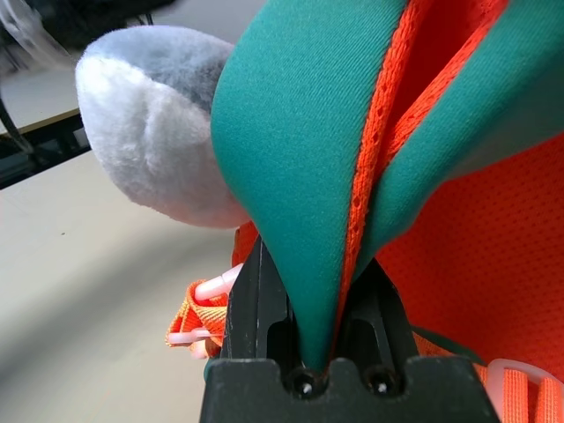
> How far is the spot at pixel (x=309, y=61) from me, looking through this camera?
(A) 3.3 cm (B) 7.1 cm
B
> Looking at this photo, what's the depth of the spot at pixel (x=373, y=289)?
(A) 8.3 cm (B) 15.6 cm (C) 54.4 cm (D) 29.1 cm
A
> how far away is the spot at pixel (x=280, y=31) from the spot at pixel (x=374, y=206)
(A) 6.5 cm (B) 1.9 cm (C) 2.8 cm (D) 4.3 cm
D
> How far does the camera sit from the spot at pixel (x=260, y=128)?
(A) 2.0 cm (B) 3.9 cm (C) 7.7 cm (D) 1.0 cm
C
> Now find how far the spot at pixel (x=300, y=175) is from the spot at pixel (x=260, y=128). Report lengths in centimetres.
1.4 cm
